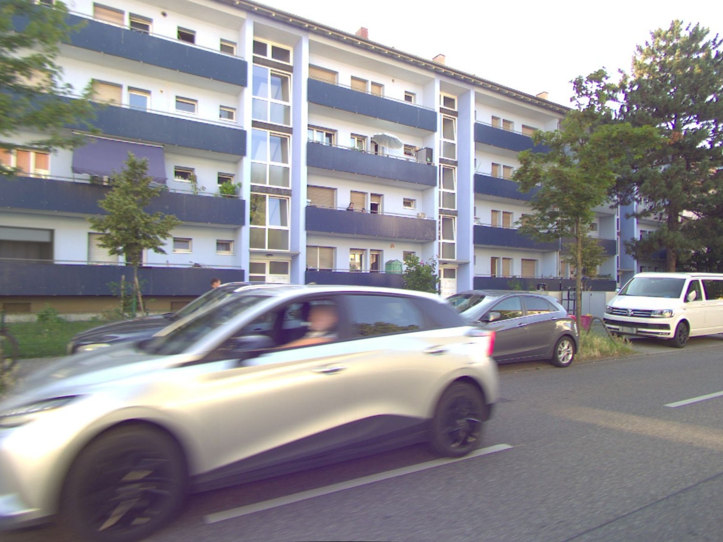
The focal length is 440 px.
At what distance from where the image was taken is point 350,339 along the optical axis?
5057 mm

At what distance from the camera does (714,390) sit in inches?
266

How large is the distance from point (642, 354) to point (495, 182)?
16826 mm

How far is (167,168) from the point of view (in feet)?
57.5

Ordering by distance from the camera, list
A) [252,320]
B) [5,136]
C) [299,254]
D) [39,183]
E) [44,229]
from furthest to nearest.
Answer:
[299,254]
[44,229]
[39,183]
[5,136]
[252,320]

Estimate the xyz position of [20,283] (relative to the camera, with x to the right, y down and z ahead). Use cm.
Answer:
(-1103, 40, 1403)

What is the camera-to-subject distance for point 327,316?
3487 millimetres

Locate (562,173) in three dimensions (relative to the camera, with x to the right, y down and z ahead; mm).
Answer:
(4228, -1981, 9530)

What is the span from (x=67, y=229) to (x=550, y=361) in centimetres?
1613

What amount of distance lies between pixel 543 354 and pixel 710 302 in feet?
26.4

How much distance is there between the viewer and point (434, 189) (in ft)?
77.1

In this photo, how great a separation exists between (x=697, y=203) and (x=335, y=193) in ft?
56.3

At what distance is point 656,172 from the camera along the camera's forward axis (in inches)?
847

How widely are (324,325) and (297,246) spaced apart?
16.1m

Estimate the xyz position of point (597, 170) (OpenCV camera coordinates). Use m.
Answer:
(5.59, -2.28, 10.77)

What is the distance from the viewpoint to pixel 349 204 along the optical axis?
842 inches

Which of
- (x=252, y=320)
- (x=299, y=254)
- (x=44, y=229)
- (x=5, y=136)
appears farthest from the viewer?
(x=299, y=254)

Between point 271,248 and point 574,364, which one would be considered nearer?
point 574,364

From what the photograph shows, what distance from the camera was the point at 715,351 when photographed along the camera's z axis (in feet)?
36.8

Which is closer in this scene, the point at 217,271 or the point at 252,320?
the point at 252,320

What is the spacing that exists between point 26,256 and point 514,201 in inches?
989

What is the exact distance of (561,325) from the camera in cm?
917

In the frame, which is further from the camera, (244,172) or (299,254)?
(299,254)
